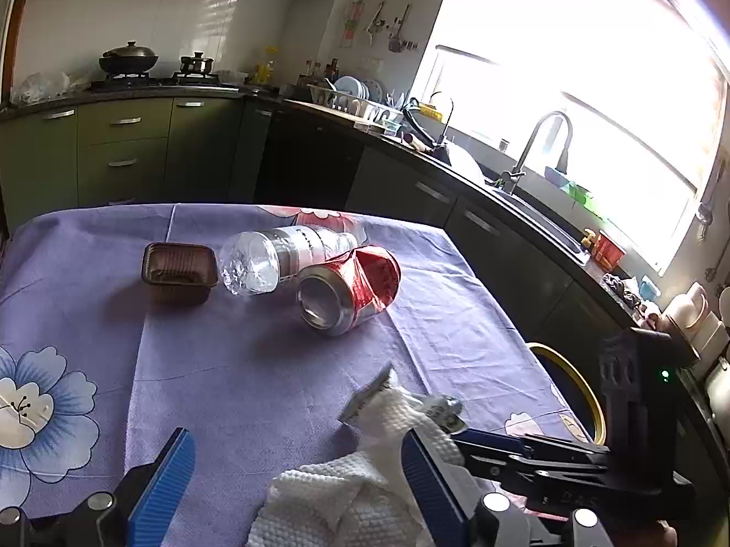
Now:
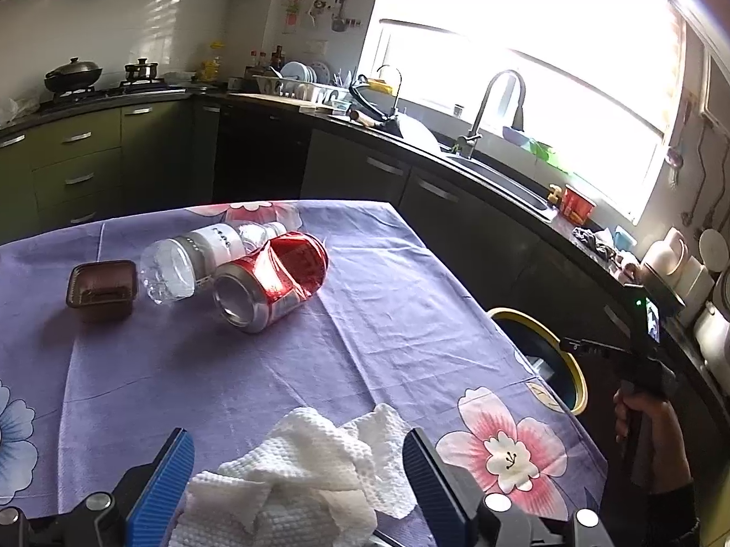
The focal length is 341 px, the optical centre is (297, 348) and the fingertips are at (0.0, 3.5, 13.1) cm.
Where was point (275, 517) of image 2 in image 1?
[362, 514]
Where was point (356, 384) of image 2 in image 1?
[422, 397]
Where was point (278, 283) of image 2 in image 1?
[361, 292]
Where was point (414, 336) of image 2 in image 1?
[468, 359]
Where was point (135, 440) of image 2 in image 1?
[212, 428]
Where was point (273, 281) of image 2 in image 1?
[357, 289]
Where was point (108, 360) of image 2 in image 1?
[181, 344]
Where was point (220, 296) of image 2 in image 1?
[302, 296]
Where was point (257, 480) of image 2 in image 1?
[347, 478]
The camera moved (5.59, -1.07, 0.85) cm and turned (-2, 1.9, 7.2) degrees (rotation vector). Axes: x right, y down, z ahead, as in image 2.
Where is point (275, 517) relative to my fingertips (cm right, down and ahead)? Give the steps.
Match in image 1: (362, 514)
Lens distortion: too large to triangulate
Depth by eye ≈ 17.5 cm
Right of the camera ≈ -1.2 cm
Down from the camera ≈ 9.6 cm
From the fingertips = (right, down, depth) - fingertips = (-1.2, 9.6, 17.5) - (0.0, 3.5, 13.1) = (-1.2, 6.1, 4.4) cm
Would the fingertips close on that exact spot? no
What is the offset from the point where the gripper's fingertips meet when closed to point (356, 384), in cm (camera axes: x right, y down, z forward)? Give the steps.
Match in image 1: (422, 397)
Lens distortion: too large to triangulate
Depth by eye ≈ 28.6 cm
Right of the camera = (x - centre x) × depth / focal length = (356 - 297) × 28.6 / 341 = 4.9 cm
Down from the camera = (y - centre y) × depth / focal length = (384 - 348) × 28.6 / 341 = 3.0 cm
From the fingertips = (right, down, depth) - fingertips = (4.9, 3.0, 28.6) - (0.0, 3.5, 13.1) = (4.9, -0.5, 15.5) cm
Would the fingertips close on that exact spot? no
